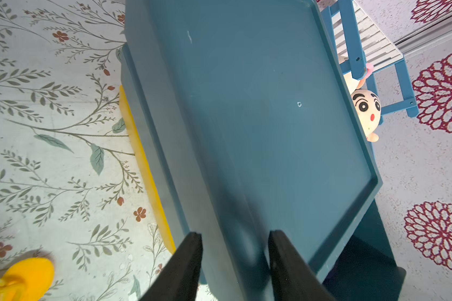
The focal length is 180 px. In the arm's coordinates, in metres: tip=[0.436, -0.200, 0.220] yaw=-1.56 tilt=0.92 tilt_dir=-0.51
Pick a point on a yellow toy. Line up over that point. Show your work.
Yellow toy: at (34, 279)
Spot straight below the gripper: (239, 240)
Gap right in the image ≈ -0.116 m
Gap up in the image ≈ -0.056 m
Image right, in the arm's axes = (cos(yaw), sin(yaw)) = (cos(-1.56), sin(-1.56)) = (0.011, -1.000)
Image up, in the arm's axes = (-sin(yaw), cos(yaw)) = (1.000, 0.011)
Move = gap right × image right + gap up × image up = -0.116 × (0.011, -1.000) + (-0.056) × (1.000, 0.011) = (-0.057, 0.115) m
Goal = tip + move = (0.436, -0.200) + (-0.057, 0.115) = (0.379, -0.085) m
Length of the move = √((-0.057)² + 0.115²) = 0.128 m
Lined up to begin with (within 0.02 m)? 0.128 ≥ 0.02, so no
